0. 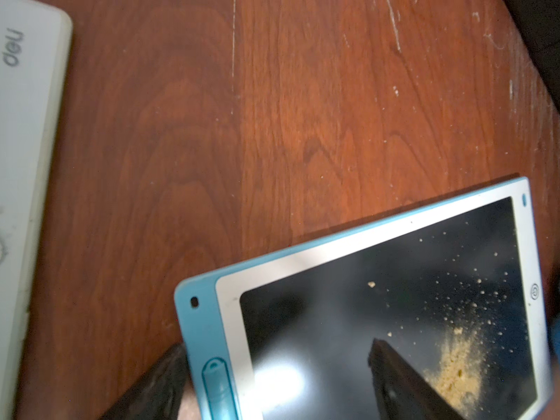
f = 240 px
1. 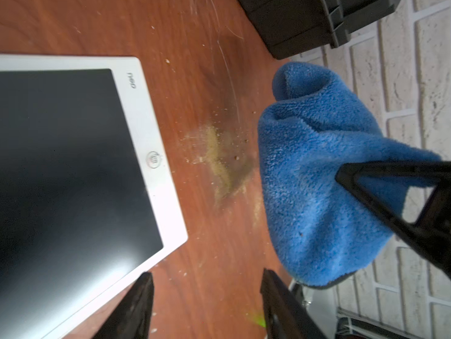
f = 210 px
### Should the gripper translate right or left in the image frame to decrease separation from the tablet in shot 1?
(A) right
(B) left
(B) left

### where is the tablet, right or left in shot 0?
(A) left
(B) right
(B) right

